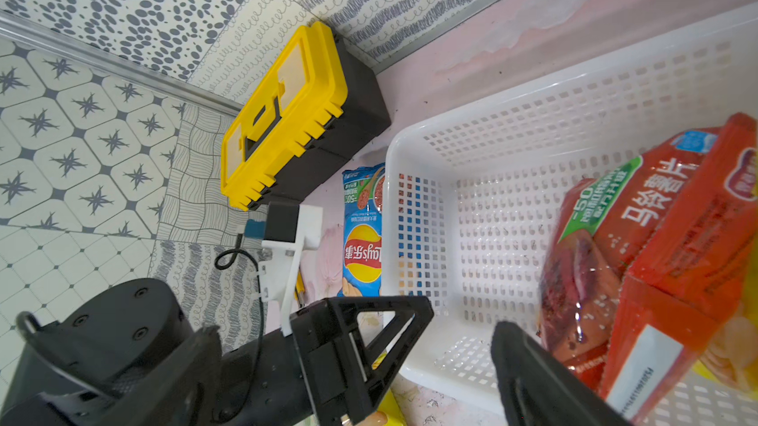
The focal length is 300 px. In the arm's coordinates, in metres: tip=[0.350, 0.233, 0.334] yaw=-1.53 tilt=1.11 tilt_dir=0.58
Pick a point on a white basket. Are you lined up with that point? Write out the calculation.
White basket: at (483, 167)
Where the gripper would land if it went straight down: (587, 322)
Offset right in the picture: about -0.069 m
Offset up in the picture: about 0.174 m
Picture right, in the arm's axes = (cos(yaw), sin(yaw)) = (cos(-1.53), sin(-1.53)) = (0.041, -0.999)
Picture up, in the arm's axes = (-sin(yaw), cos(yaw)) = (0.999, 0.041)
Move = offset right * picture right + offset up * picture up = -0.069 * (0.041, -0.999) + 0.174 * (0.999, 0.041) = (0.171, 0.076) m
New position = tip + move = (0.350, 0.233) + (0.171, 0.076) = (0.521, 0.309) m
Length of the move = sqrt(0.171^2 + 0.076^2) = 0.187 m
Lined up (within 0.02 m)? 0.187 >= 0.02, so no
